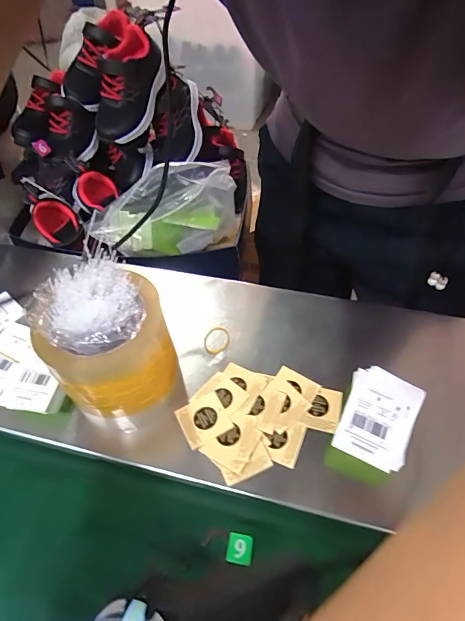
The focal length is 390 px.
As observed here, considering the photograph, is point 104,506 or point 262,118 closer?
point 104,506

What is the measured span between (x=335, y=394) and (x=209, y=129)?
47.4 centimetres

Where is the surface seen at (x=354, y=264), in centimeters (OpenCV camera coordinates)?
(16.8, -6.2, 52.9)

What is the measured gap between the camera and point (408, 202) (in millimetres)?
417

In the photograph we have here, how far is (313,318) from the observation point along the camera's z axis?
440 mm

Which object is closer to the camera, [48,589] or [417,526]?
[417,526]

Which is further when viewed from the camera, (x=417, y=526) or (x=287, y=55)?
(x=287, y=55)

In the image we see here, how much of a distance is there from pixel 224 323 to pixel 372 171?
0.757ft

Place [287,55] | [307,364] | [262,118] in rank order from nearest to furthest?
[287,55] < [307,364] < [262,118]

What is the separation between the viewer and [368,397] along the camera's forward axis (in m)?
0.353

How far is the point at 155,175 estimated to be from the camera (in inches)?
20.05

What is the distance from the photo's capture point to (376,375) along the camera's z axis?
36.4 cm

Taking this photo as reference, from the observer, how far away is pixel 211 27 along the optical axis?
6.098 feet

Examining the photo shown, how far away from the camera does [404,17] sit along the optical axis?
6.77 inches

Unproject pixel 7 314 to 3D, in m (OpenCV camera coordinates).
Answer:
(-0.260, 0.005, 0.446)

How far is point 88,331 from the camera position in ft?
0.941

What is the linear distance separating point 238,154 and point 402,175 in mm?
347

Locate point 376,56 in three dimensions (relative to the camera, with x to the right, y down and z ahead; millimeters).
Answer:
(72, -127, 193)

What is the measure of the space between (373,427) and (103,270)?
267 mm

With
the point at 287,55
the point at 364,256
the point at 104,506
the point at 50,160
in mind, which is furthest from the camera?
the point at 50,160

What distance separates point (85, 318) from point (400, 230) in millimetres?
355

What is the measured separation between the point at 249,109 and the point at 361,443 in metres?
2.155

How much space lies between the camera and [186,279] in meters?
0.451
